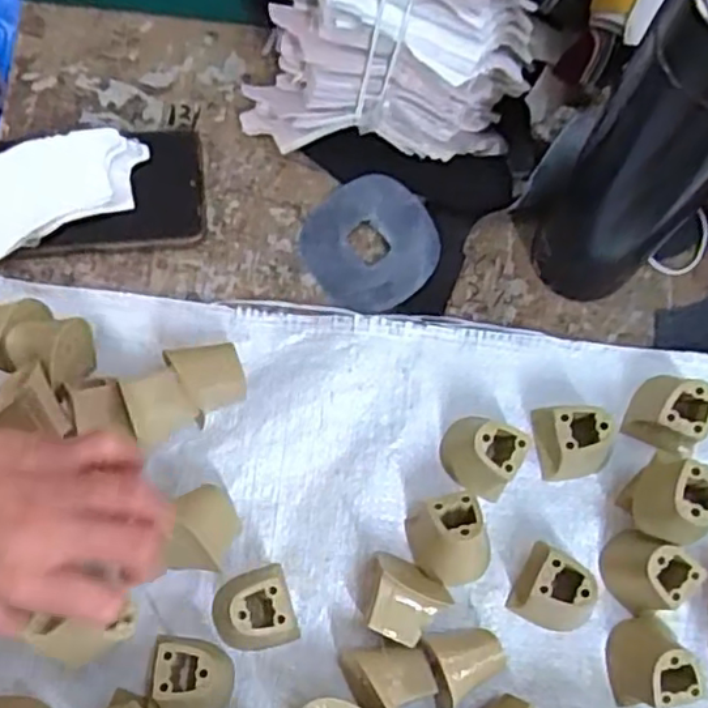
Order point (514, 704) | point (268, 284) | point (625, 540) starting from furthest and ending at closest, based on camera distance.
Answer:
point (268, 284), point (625, 540), point (514, 704)

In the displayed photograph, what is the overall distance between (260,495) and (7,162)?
255 millimetres

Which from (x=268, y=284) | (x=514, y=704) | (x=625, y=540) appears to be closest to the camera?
(x=514, y=704)

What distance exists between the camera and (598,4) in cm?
46.6

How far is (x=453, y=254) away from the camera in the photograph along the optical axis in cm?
49.3

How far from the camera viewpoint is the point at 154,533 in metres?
0.31

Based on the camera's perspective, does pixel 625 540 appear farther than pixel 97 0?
No

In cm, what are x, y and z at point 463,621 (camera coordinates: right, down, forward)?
(6.3, 15.4, 42.3)

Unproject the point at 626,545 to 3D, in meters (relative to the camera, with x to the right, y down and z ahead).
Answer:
(0.154, 0.110, 0.428)

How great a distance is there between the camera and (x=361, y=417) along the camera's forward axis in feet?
1.48

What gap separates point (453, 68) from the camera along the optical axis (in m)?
0.45

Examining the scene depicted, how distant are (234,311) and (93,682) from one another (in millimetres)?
234

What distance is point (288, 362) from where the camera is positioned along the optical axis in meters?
0.46

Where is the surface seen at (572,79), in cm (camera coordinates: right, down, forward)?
(12.8, -15.8, 48.6)

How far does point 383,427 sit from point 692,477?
16.7 centimetres

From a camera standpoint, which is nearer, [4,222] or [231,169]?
[4,222]

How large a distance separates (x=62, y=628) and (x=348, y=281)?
0.26 metres

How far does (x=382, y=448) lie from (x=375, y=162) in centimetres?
18.3

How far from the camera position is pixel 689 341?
47.9cm

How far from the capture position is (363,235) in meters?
0.50

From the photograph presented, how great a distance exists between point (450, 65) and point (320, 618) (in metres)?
0.32

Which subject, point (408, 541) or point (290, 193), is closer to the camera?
point (408, 541)

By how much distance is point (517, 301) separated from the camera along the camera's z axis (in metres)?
0.49
